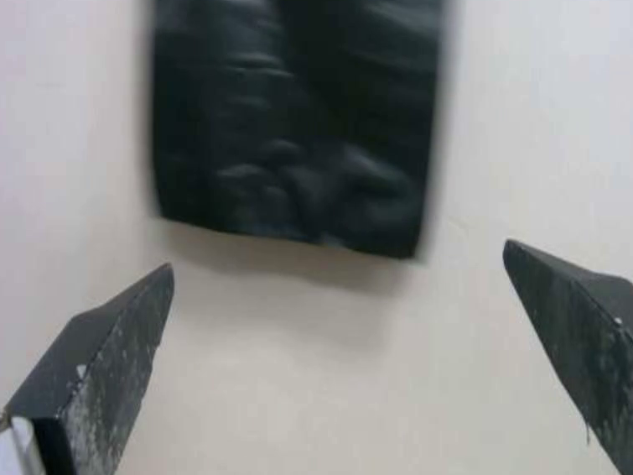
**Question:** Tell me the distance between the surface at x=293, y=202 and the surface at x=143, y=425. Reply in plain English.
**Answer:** The estimated distance from the surface at x=143, y=425 to the surface at x=293, y=202 is 33.2 cm.

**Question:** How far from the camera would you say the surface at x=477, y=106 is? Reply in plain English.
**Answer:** The surface at x=477, y=106 appears at a camera distance of 38.9 cm.

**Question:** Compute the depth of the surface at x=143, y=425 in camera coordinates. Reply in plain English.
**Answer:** Measured from the camera, the surface at x=143, y=425 is 55.4 cm away.

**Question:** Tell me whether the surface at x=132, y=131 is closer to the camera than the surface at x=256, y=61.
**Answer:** No

